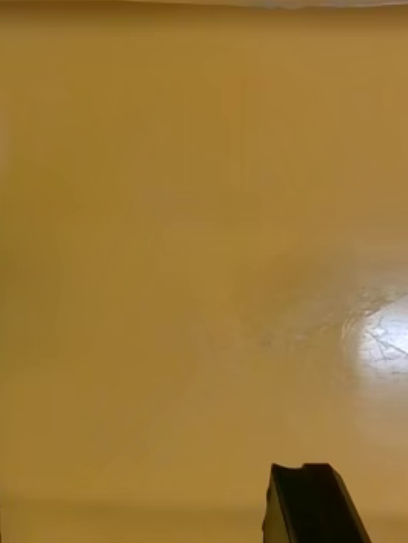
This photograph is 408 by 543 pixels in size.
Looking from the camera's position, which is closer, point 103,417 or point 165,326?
point 165,326

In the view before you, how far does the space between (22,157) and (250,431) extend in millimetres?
146

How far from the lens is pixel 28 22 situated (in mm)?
169

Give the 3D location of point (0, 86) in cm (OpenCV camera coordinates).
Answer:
(-6.3, -5.8, 18.0)

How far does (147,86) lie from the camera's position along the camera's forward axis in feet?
0.597

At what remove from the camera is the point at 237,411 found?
0.845ft

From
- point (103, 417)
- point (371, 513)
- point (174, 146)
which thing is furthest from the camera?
point (371, 513)

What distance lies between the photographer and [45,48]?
0.174 m

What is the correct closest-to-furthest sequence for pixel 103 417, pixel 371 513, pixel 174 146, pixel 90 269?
pixel 174 146, pixel 90 269, pixel 103 417, pixel 371 513

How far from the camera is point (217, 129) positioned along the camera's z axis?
0.626 ft

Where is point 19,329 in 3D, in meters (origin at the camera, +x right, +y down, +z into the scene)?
(-0.071, 0.022, 0.232)

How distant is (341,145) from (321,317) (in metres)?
0.068

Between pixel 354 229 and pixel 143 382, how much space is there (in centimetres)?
10.1

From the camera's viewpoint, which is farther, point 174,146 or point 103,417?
point 103,417

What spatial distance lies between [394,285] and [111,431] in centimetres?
12.8

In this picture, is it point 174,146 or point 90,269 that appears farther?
point 90,269

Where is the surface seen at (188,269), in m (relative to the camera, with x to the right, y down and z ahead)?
(-0.006, -0.001, 0.219)

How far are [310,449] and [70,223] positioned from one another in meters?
0.141

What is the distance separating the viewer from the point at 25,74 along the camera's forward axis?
0.178 meters

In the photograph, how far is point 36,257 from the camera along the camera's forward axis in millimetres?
214

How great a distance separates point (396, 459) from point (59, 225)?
6.78 inches

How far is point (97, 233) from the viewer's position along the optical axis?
210 mm

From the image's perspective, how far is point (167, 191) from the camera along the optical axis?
20.2 centimetres
